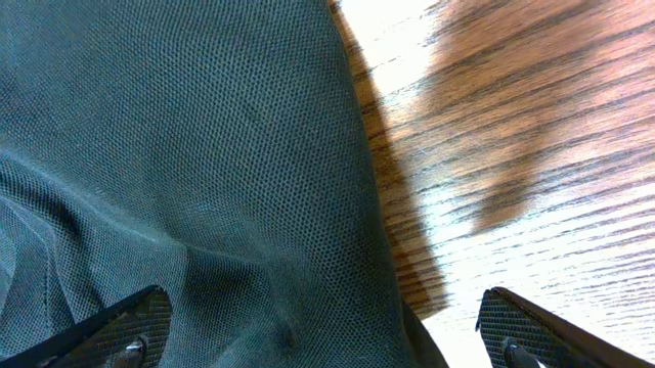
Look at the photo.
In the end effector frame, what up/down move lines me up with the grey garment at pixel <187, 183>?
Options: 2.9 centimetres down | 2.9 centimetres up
2.9 centimetres up
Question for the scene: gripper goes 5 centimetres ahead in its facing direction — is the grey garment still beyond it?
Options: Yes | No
No
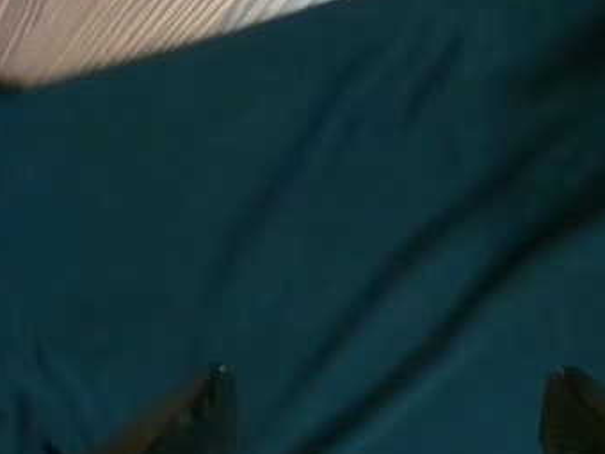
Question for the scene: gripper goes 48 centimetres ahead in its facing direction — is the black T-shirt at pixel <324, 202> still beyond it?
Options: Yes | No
No
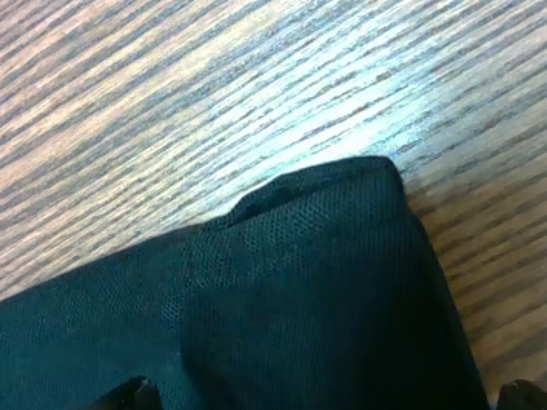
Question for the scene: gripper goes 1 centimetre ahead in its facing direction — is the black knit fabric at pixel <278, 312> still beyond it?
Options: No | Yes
Yes
